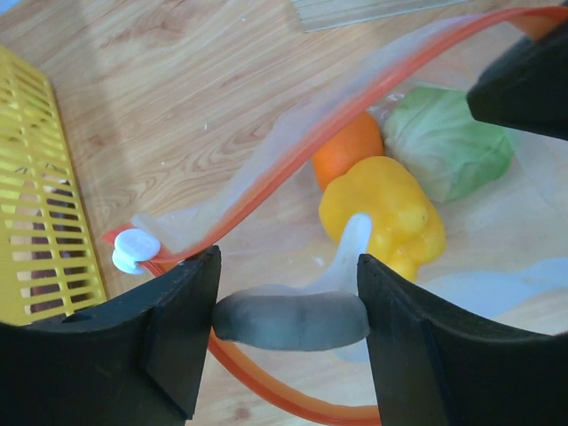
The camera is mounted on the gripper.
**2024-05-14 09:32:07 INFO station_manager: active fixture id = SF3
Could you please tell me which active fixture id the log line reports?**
SF3

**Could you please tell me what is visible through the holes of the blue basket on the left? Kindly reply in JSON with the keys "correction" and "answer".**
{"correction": "The basket on the left is yellow, not blue.", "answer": "Some darker items can be glimpsed through its holes, but they are not clear enough to identify."}

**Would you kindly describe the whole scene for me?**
A black gripper is over an open, see-through bag with a reddish-orange rim, lying on a surface with a wood-grain look. Several colourful items that look like toy produce are with the bag, and a basket with many holes stands to the left.

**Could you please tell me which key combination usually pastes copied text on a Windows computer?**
Ctrl+V

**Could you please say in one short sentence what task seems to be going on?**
The gripper seems to be putting toy food into, or taking it out of, a clear bag.

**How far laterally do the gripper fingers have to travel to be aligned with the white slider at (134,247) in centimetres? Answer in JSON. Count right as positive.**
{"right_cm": -5.6}

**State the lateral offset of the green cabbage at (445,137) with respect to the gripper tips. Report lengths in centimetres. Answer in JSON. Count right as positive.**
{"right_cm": 10.4}

